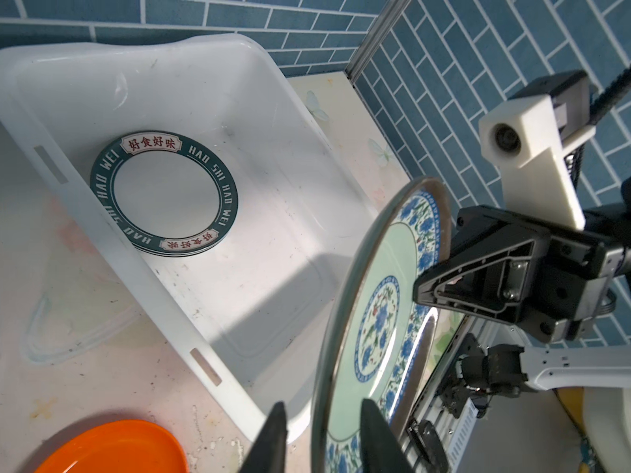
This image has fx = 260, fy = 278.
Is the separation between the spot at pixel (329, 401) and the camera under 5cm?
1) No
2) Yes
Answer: 1
